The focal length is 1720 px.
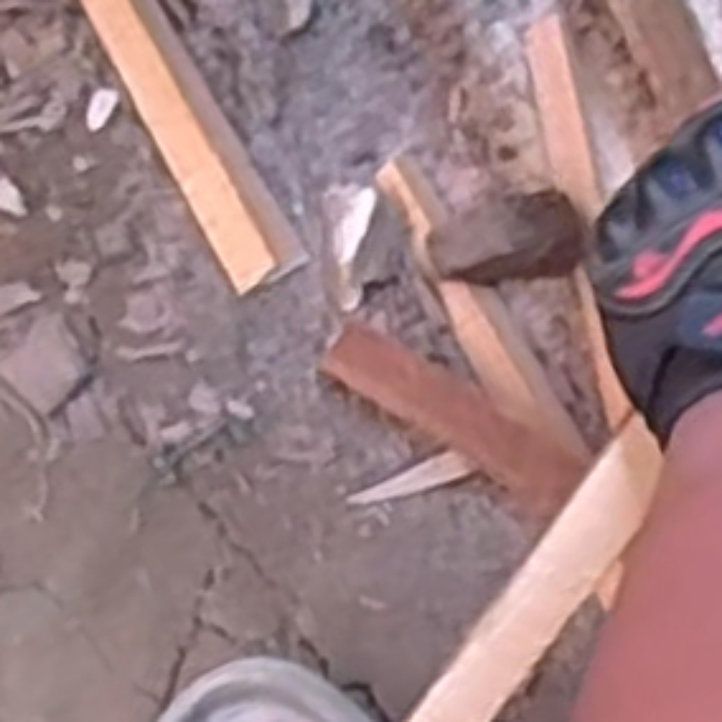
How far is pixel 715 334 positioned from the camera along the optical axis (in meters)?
0.48

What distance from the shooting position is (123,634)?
28.48 inches

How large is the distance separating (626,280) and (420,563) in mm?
238

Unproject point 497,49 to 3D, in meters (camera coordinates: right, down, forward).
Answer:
(0.061, -0.140, 0.779)

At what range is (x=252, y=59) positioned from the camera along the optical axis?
769 millimetres

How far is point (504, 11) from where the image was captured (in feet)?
2.58

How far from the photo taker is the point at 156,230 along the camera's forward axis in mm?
755

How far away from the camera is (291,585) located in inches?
28.64

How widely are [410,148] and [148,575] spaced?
0.723ft

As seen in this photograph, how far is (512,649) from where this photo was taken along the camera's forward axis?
1.847ft

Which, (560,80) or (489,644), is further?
(560,80)

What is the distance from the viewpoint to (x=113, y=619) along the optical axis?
724mm

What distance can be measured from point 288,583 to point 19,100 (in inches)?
9.72

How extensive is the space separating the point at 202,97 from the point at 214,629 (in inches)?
9.09

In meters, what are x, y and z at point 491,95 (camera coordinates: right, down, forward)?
(0.058, -0.119, 0.772)

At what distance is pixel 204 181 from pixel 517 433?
0.18 meters

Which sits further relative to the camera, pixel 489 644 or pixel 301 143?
pixel 301 143

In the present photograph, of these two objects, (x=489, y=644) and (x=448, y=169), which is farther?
(x=448, y=169)

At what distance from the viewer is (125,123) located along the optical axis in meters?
0.76

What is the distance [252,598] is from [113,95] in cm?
23.2

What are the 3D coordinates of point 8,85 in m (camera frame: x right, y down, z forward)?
(-0.158, -0.124, 0.767)
